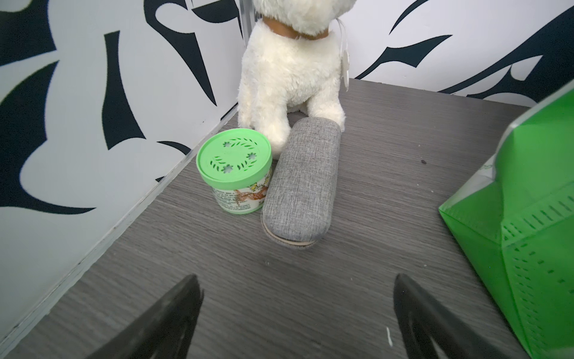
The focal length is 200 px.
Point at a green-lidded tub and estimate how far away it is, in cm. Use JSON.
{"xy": [235, 158], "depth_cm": 17.3}
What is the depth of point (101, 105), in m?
0.223
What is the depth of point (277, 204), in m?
0.159
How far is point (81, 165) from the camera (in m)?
0.220
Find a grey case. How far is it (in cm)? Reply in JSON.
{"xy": [301, 183], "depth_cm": 16.9}
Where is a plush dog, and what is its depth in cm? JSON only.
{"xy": [291, 62], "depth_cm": 19.8}
